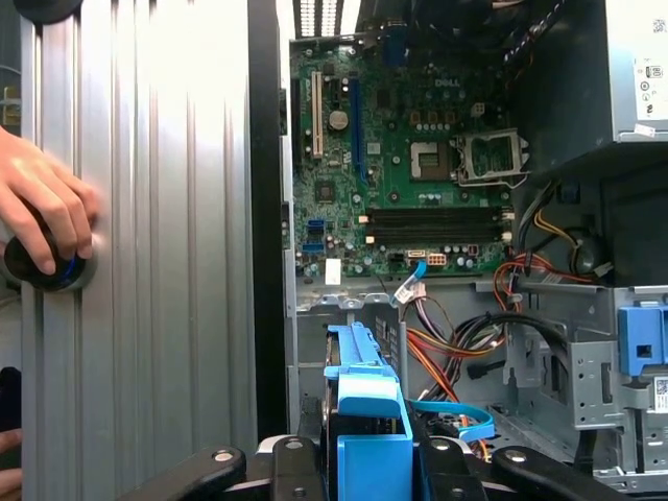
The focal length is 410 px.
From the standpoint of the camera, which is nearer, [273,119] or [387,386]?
[387,386]

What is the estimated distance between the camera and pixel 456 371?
37.9 centimetres

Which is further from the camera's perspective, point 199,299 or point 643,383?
point 199,299

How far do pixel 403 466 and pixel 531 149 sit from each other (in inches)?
15.00

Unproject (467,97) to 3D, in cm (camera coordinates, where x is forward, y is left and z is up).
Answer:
(43.5, -14.1, 16.8)

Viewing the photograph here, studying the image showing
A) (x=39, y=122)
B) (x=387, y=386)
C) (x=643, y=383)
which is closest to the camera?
(x=387, y=386)

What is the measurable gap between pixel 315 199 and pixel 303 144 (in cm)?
5.8

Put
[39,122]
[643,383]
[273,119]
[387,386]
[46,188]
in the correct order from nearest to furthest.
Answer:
[387,386] → [273,119] → [643,383] → [46,188] → [39,122]

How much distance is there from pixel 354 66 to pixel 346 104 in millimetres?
43

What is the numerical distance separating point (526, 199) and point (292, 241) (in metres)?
0.296

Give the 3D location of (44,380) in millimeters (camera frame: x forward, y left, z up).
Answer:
(423, 300, -129)

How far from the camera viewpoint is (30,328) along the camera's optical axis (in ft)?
1.394

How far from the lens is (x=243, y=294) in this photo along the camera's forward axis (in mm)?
435

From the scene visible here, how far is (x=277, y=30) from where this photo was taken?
27.2 centimetres

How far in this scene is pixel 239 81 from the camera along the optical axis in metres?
0.442

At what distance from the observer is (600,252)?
0.440 metres

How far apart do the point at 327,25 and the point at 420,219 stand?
21.2 centimetres

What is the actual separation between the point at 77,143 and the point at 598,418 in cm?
53.5

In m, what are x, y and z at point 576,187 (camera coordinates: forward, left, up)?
(0.448, -0.265, 0.075)

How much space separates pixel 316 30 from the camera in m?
0.410

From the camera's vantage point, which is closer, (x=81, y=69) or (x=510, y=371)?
(x=510, y=371)

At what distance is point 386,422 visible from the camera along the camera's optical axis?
118mm

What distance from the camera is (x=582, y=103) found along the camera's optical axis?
0.327m
